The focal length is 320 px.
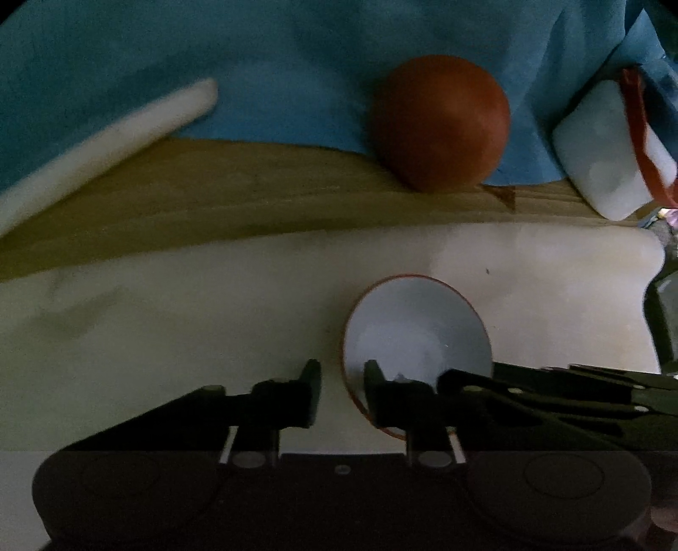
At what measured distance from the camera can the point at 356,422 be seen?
15.7cm

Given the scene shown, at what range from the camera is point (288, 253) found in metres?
0.175

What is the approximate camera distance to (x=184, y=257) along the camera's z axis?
0.156 meters

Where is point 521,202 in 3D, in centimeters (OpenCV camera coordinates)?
(11.2, -5.8, 16.9)

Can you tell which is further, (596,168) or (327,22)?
(596,168)

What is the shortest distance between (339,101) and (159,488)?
16.6 centimetres

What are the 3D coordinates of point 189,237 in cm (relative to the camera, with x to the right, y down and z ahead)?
(-6.0, -2.3, 11.5)

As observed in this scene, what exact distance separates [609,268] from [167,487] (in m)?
0.376

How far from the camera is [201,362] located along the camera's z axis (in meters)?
0.148

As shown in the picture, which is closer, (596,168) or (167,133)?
(167,133)

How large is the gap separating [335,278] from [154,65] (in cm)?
14.9

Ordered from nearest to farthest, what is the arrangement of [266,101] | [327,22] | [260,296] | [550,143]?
1. [327,22]
2. [266,101]
3. [260,296]
4. [550,143]

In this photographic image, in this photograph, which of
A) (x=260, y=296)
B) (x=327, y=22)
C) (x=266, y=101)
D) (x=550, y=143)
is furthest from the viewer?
(x=550, y=143)

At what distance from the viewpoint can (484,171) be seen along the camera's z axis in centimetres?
12.5

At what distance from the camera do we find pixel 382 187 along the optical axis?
14.0 cm

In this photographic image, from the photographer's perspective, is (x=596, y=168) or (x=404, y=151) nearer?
(x=404, y=151)

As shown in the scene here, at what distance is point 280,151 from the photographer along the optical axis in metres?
0.134

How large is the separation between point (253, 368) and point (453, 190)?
0.132m

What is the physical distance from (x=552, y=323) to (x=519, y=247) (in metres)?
0.068

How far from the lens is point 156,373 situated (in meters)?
0.139

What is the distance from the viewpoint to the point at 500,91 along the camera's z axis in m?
0.107

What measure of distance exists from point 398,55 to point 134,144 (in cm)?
12.6

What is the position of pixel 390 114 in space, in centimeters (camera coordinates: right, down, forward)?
(2.1, -7.5, 11.6)
